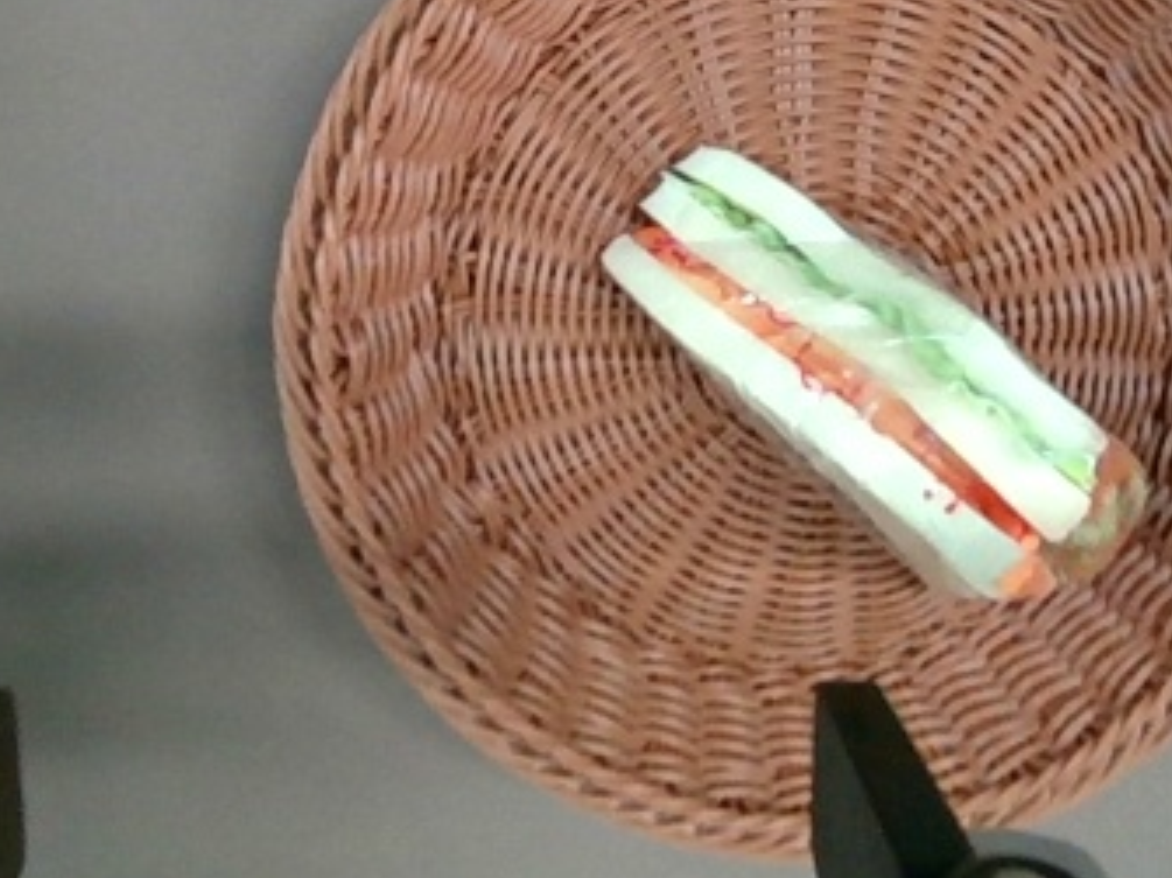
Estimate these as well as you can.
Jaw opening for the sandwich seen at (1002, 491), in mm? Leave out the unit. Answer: 53
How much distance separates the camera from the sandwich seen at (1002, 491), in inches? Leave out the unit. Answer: 11.6
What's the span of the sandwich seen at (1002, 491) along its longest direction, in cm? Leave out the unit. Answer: 14.6
